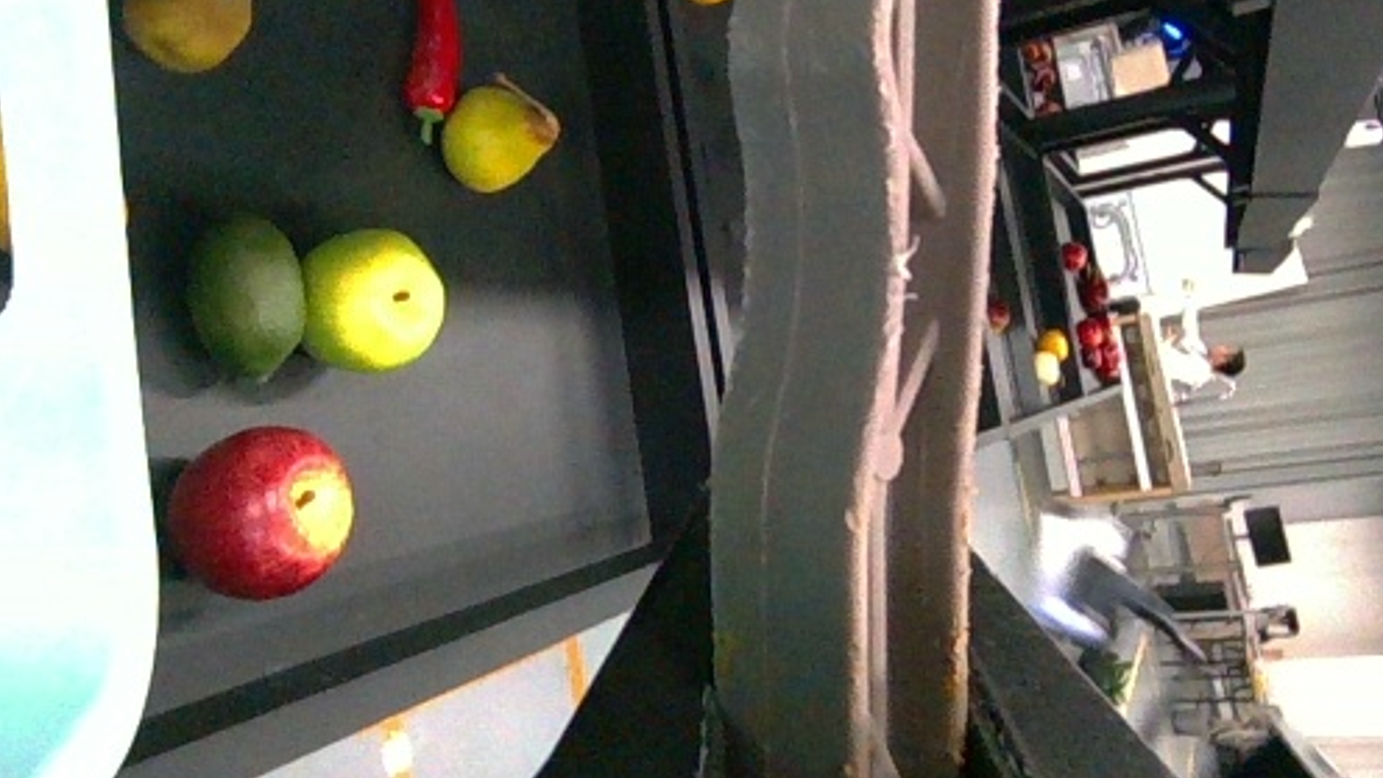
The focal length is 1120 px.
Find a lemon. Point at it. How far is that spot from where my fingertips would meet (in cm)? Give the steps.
Where the fingertips would meet: pixel (807, 518), depth ~ 10.2 cm
Lemon: pixel (372, 285), depth ~ 59.1 cm
Forward = object depth - fingertip depth = 59.1 - 10.2 = 48.9 cm
Right of the fingertips ~ -18.8 cm
Down from the fingertips ~ -2.1 cm
Total distance = sqrt(forward**2 + right**2 + down**2) = sqrt(48.9**2 + (-18.8)**2 + (-2.1)**2) = 52.4 cm
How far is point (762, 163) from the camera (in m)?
0.071
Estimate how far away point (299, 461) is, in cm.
52.0
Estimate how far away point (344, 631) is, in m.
0.595
